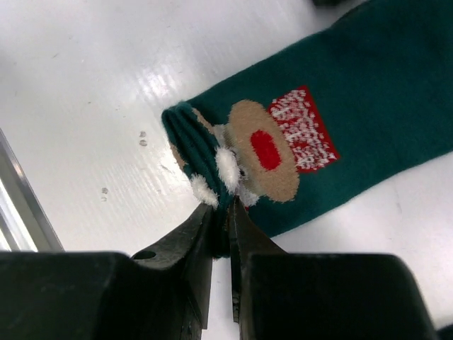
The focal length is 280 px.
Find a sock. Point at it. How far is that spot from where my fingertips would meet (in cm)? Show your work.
Where the fingertips would meet: pixel (222, 203), depth ≈ 14.9 cm
Sock: pixel (347, 109), depth ≈ 13.4 cm
Ahead = object depth − fingertip depth = 13.4 − 14.9 = -1.5 cm
Right of the fingertips ≈ 6.1 cm
Down from the fingertips ≈ -4.7 cm
Distance = √(ahead² + right² + down²) = √((-1.5)² + 6.1² + (-4.7)²) = 7.8 cm
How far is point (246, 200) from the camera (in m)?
0.143
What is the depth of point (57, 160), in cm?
17.6
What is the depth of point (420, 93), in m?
0.130
